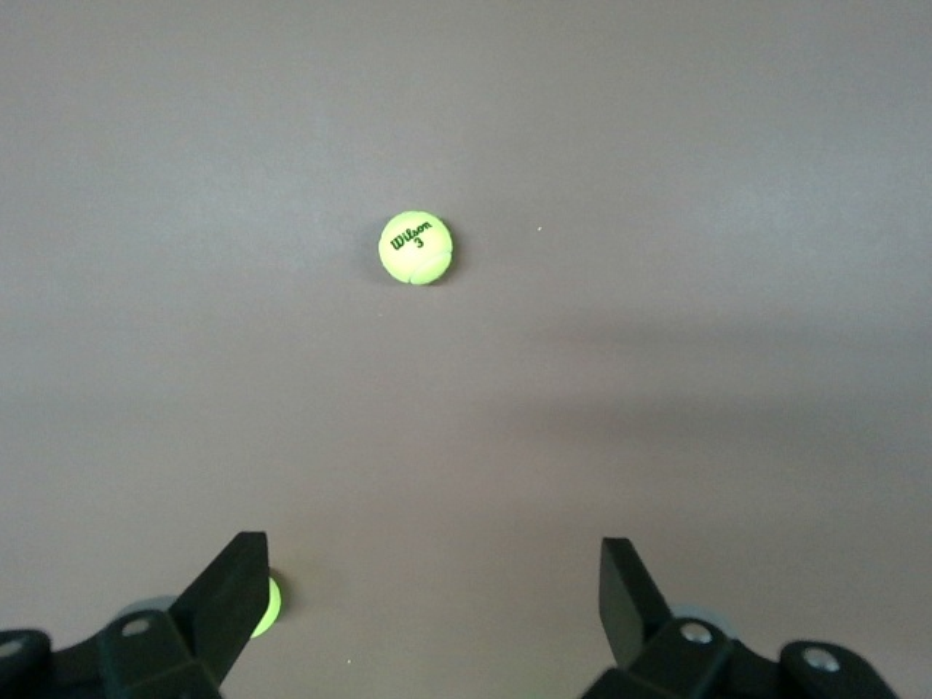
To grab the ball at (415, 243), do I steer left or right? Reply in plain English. Horizontally, the ball at (415, 243) is offset from the gripper to the left.
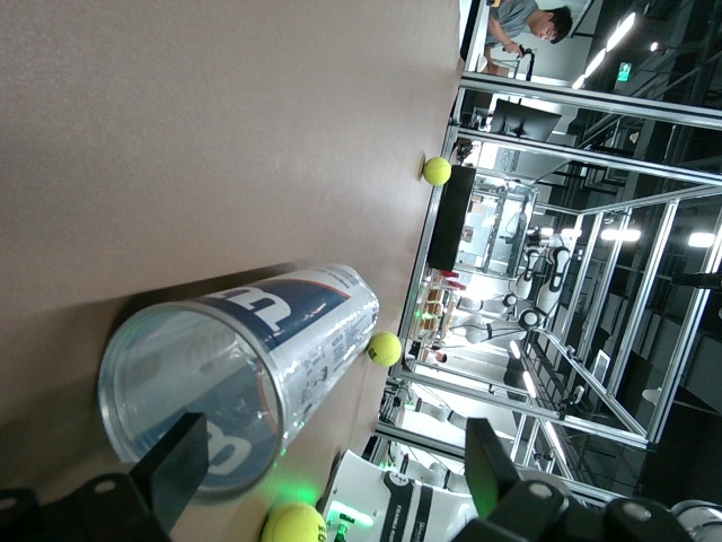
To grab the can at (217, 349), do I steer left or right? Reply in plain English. Horizontally, the can is offset from the gripper to the left.
